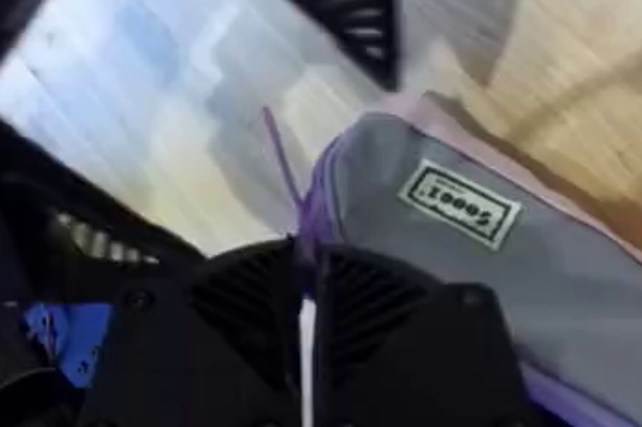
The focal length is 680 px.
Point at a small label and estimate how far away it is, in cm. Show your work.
Location: (459, 204)
Edge pixels: (412, 174), (509, 228)
Apparent span = sqrt((509 - 412)^2 + (228 - 174)^2) = 111 px
Actual span: about 3.9 cm
Distance from the camera = focal length * actual span / apparent span = 680 * 3.9 / 111 = 23.9 cm
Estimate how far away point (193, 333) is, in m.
0.14
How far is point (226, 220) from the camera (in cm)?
37.4
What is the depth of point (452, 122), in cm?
27.6
